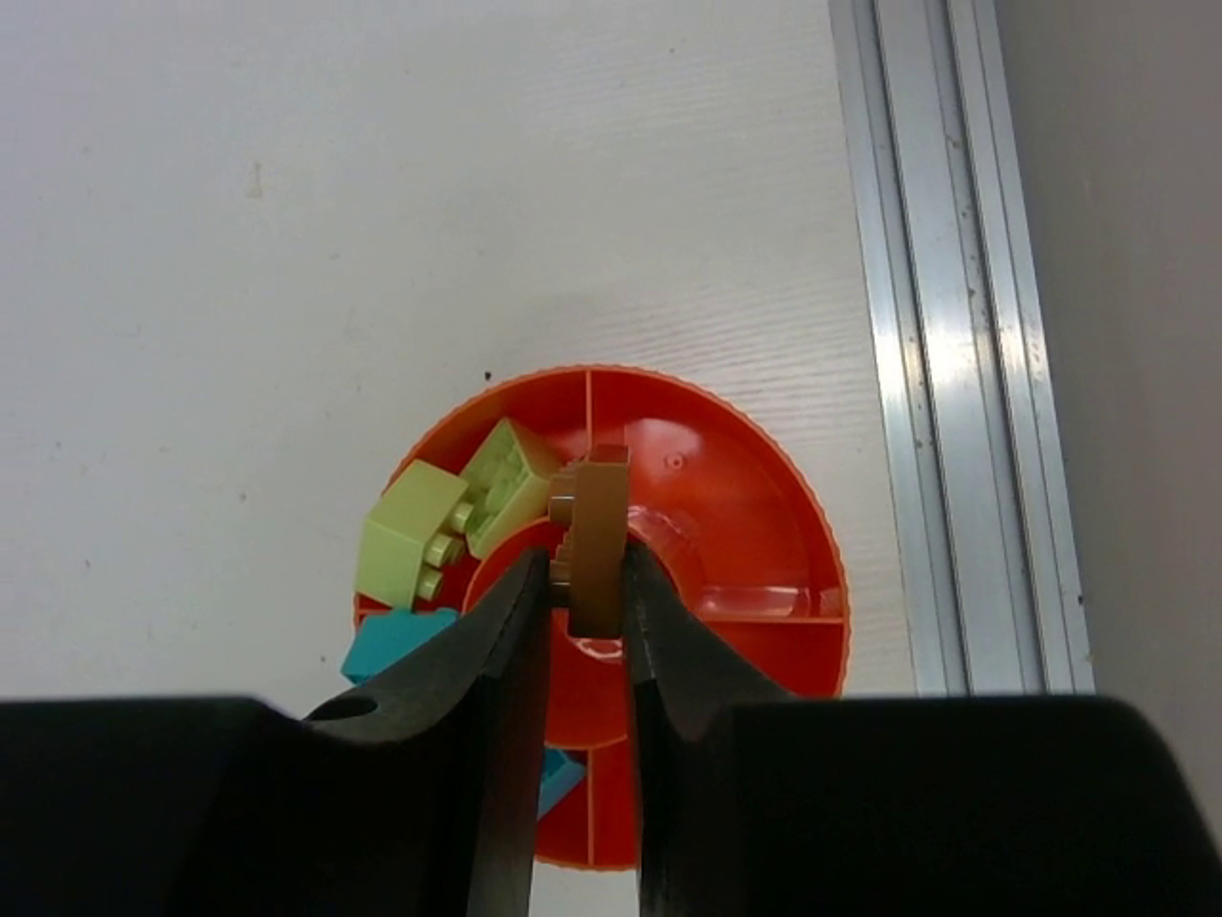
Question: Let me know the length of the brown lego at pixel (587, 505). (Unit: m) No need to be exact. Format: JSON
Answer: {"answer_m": 0.03}

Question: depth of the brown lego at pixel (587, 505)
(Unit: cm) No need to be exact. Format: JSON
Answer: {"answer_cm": 14}

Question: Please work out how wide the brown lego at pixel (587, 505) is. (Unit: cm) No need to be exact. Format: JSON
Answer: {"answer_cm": 1}

